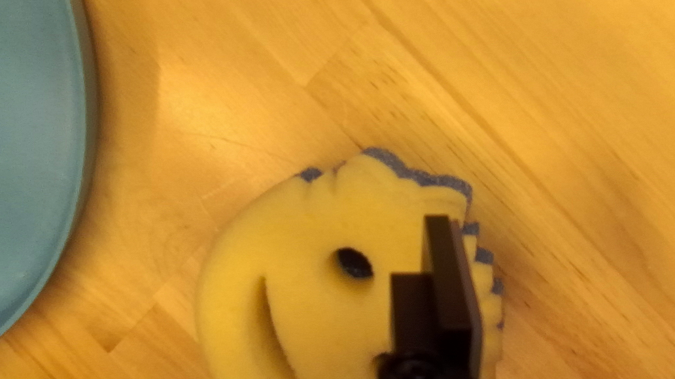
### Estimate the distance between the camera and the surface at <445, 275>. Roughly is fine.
About 0.12 metres.

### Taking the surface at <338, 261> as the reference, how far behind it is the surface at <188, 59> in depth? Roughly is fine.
About 0.04 metres.

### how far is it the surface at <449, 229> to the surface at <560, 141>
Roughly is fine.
About 0.11 metres.

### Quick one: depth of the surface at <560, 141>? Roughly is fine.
About 0.23 metres.

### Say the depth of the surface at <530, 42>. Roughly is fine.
About 0.23 metres.

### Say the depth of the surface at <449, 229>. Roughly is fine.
About 0.13 metres.

